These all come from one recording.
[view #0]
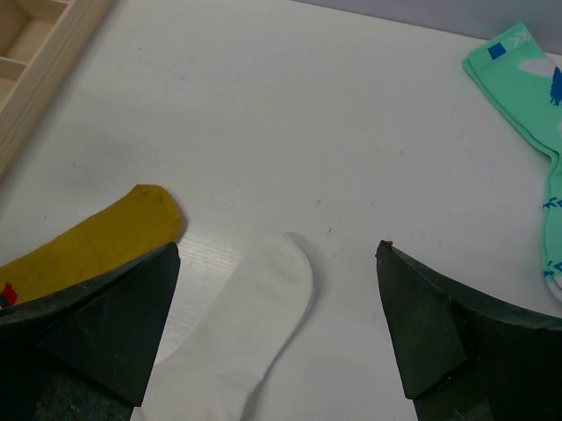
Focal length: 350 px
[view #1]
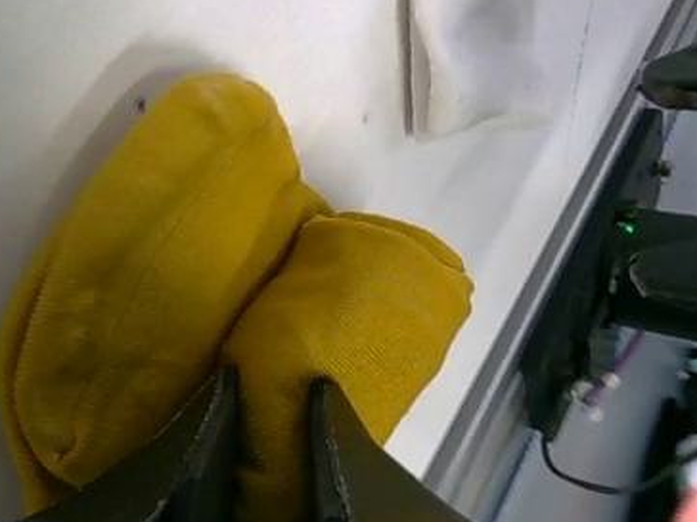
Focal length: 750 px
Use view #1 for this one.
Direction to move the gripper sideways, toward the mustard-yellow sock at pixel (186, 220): left.
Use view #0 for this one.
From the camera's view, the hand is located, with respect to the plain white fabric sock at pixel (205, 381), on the right.
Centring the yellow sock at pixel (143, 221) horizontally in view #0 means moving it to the right.
